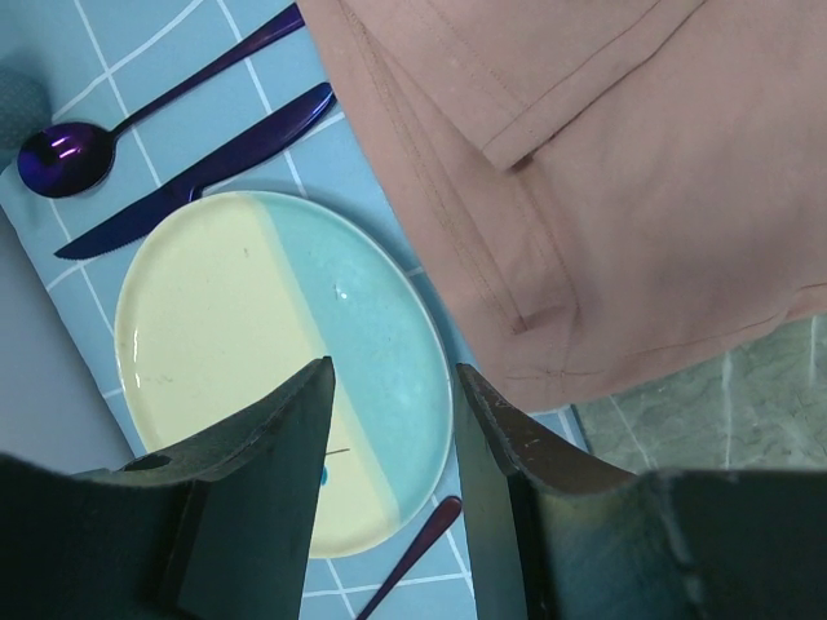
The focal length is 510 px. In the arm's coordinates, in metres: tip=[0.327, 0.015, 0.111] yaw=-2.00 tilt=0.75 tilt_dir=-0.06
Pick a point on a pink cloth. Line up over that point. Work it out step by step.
Pink cloth: pixel (601, 168)
Spot straight below the gripper: (464, 314)
Error right in the image ~ 0.056 m
Error up in the image ~ 0.065 m
Image right, in the arm's axes = (cos(yaw), sin(yaw)) = (cos(-2.00), sin(-2.00)) = (-0.416, -0.909)
Image up, in the arm's axes = (-sin(yaw), cos(yaw)) = (0.909, -0.416)
Move = error right * image right + error up * image up = 0.056 * (-0.416, -0.909) + 0.065 * (0.909, -0.416) = (0.036, -0.078) m
Target = tip + move = (0.327, 0.015) + (0.036, -0.078) = (0.363, -0.063) m
Distance to move = sqrt(0.036**2 + (-0.078)**2) = 0.086 m
Lined up before the move (within 0.02 m)? 0.086 >= 0.02, so no
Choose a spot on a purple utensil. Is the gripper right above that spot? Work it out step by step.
Purple utensil: pixel (67, 158)
Spot straight below the gripper: (464, 314)
Error right in the image ~ -0.218 m
Error up in the image ~ 0.074 m
Image right, in the arm's axes = (cos(yaw), sin(yaw)) = (cos(-2.00), sin(-2.00)) = (-0.416, -0.909)
Image up, in the arm's axes = (-sin(yaw), cos(yaw)) = (0.909, -0.416)
Move = error right * image right + error up * image up = -0.218 * (-0.416, -0.909) + 0.074 * (0.909, -0.416) = (0.158, 0.167) m
Target = tip + move = (0.327, 0.015) + (0.158, 0.167) = (0.485, 0.182) m
Distance to move = sqrt(0.158**2 + 0.167**2) = 0.230 m
Lined up (within 0.02 m)? 0.230 >= 0.02, so no
